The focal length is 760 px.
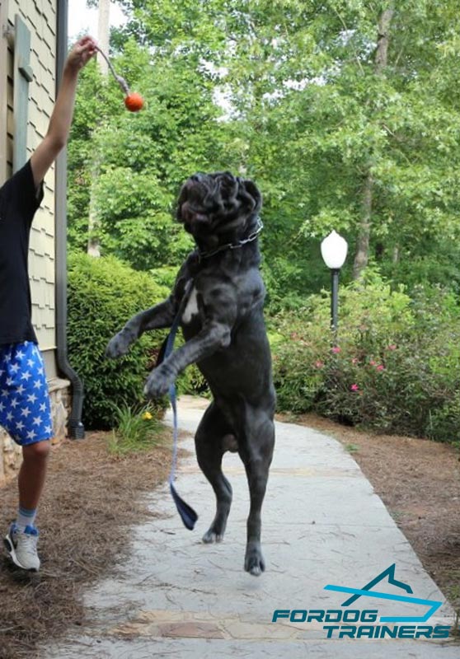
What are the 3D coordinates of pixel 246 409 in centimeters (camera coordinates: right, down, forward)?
(8, 38, 357)

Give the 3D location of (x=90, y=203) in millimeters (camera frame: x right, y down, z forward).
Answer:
(-3719, -3346, 20250)

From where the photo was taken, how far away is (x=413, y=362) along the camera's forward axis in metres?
8.76

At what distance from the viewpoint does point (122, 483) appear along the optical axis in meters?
5.62

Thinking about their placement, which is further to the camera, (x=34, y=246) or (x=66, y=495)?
(x=34, y=246)

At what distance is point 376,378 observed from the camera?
9.09 meters

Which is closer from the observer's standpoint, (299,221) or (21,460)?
(21,460)

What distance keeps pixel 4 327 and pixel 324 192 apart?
16.8m

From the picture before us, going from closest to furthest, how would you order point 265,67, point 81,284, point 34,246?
1. point 34,246
2. point 81,284
3. point 265,67

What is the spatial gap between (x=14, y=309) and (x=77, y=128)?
19998 millimetres

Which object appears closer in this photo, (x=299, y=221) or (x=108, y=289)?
(x=108, y=289)

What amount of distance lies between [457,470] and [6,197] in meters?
5.06

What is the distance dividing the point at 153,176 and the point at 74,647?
1600 centimetres

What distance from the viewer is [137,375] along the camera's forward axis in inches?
301

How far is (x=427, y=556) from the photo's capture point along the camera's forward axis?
421cm

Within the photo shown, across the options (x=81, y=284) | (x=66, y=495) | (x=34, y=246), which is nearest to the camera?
(x=66, y=495)

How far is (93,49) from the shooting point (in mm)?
3188

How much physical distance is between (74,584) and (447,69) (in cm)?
1622

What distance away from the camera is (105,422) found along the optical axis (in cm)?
784

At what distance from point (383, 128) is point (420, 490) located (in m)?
12.8

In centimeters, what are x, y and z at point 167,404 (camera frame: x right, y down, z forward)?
(-65, 79, 798)

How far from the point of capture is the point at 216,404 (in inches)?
146

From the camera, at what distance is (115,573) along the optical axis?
3730 millimetres
